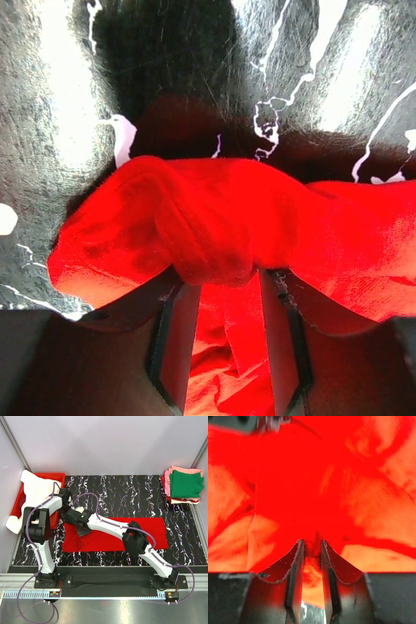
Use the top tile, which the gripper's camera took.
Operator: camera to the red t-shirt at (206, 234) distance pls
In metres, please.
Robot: 0.110 metres from the camera.
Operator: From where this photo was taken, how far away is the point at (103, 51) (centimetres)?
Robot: 9.3 centimetres.
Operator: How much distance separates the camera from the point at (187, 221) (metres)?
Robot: Roughly 0.109 metres from the viewpoint.
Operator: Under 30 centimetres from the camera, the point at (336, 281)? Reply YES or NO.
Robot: YES
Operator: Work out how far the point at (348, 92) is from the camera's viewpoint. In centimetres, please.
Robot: About 11.1 centimetres from the camera.
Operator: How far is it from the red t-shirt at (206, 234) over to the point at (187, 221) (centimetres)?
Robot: Best guess: 0.7 centimetres.
